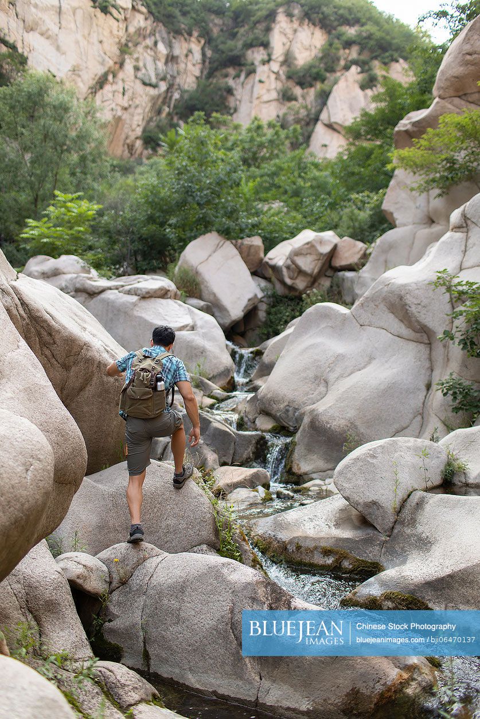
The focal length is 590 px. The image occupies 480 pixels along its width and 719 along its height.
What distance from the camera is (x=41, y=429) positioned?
12.7 ft

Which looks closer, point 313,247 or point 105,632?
point 105,632

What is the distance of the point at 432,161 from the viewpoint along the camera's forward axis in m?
15.1

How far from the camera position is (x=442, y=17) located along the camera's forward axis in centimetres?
1795

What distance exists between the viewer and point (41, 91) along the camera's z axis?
20156 mm

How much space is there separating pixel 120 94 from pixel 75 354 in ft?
116

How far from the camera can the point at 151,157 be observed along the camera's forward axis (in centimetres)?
3681

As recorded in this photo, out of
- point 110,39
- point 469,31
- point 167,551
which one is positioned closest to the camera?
point 167,551

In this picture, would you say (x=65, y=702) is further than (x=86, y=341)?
No

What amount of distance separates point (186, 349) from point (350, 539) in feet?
26.8

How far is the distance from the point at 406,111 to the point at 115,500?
20.5 metres

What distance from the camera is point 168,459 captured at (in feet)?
26.9

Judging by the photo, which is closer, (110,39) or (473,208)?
(473,208)

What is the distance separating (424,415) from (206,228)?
1156 centimetres

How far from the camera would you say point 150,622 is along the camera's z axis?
4.53m

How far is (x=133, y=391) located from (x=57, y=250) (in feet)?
42.8

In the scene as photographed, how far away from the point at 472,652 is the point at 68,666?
3082 mm

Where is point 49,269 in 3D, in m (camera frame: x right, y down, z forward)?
(-4.79, -2.27, 14.88)

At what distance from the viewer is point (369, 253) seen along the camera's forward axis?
18719 millimetres

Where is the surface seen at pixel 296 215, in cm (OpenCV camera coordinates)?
(223, -565, 2320)

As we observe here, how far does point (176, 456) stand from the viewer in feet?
19.0

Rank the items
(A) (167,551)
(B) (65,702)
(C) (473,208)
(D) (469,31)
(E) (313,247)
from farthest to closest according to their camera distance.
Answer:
1. (E) (313,247)
2. (D) (469,31)
3. (C) (473,208)
4. (A) (167,551)
5. (B) (65,702)

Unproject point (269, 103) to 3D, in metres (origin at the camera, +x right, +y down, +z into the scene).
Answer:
(2.08, -18.21, 42.09)
